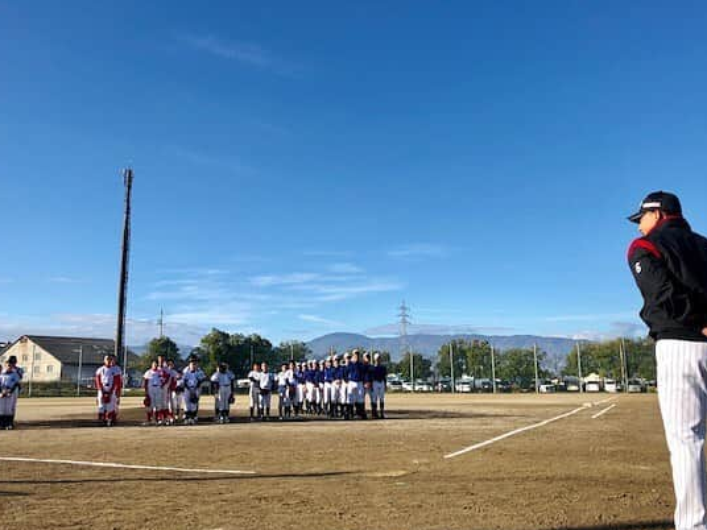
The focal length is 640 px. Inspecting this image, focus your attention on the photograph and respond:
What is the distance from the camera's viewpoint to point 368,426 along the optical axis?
16.4 metres

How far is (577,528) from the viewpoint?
4636 millimetres

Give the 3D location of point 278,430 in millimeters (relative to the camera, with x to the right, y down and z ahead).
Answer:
(-1831, 4077, 15778)

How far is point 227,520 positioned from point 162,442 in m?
8.23

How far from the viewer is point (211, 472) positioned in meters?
8.01

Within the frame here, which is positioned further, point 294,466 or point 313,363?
point 313,363

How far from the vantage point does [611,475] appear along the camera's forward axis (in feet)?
23.7

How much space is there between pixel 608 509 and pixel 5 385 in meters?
18.2

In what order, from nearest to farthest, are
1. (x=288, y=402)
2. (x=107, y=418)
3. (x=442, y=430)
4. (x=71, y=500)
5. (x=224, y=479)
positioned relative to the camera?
1. (x=71, y=500)
2. (x=224, y=479)
3. (x=442, y=430)
4. (x=107, y=418)
5. (x=288, y=402)

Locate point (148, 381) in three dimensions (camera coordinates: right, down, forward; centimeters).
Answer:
(-630, 359, 1975)

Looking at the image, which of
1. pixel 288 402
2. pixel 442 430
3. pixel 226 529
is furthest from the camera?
pixel 288 402

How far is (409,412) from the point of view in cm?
2554

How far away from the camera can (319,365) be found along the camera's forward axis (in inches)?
942

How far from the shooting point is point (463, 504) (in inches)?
218

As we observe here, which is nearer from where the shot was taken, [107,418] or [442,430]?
[442,430]

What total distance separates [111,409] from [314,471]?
13.2 m

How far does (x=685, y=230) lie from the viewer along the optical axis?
432 cm

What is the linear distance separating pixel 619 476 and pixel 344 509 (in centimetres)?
350

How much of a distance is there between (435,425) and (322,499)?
10.8m

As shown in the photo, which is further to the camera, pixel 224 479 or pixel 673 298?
pixel 224 479

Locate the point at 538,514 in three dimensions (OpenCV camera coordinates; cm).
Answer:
(147, 199, 507)

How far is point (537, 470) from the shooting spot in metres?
7.61

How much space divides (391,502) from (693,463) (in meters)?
2.63
